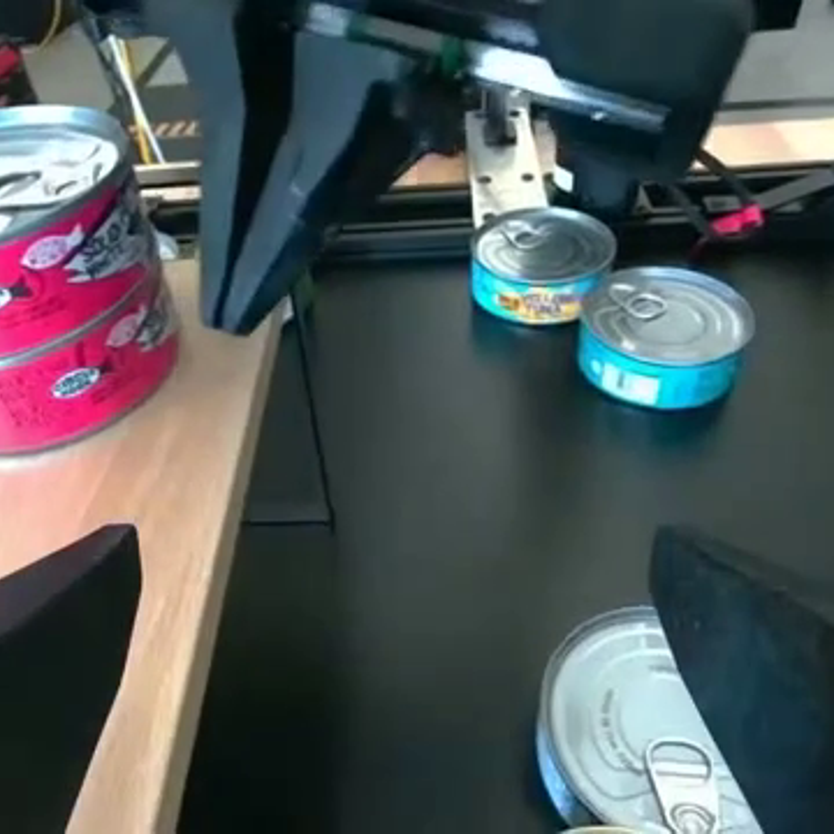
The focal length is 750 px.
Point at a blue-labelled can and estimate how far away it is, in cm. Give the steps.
Position in the image: (666, 320)
Edge pixels: (583, 324), (740, 350)
Apparent span = √((740 - 583)² + (350 - 324)²) = 159 px
Actual span ≈ 7.6 cm
Distance from the camera = focal length × actual span / apparent span = 750 × 7.6 / 159 = 35.8 cm
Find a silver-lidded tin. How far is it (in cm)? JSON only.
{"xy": [626, 744], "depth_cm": 23.7}
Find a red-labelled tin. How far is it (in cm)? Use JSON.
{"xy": [17, 404], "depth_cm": 18.8}
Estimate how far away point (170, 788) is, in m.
0.139
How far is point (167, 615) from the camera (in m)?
0.161
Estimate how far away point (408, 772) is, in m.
0.270
